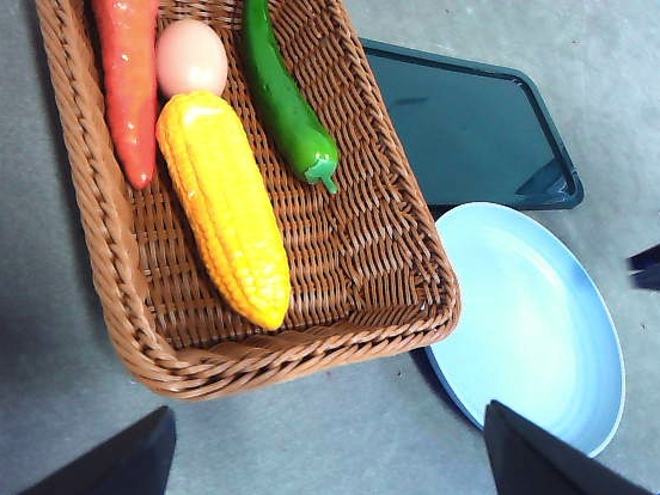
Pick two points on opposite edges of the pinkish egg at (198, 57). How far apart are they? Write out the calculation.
Actual size ~ 4.1 cm
Edges: (156, 59), (226, 56)
Apparent size = sqrt((226 - 156)**2 + (59 - 56)**2) = 70 px
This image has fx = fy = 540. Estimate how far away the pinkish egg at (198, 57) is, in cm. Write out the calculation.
Distance = focal length * actual size / apparent size = 540 * 4.1 / 70 = 31.6 cm
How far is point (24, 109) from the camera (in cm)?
30.8
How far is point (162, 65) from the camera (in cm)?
31.7
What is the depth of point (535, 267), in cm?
47.9
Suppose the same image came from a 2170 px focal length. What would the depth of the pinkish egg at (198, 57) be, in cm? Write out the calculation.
Distance = focal length * actual size / apparent size = 2170 * 4.1 / 70 = 127.1 cm
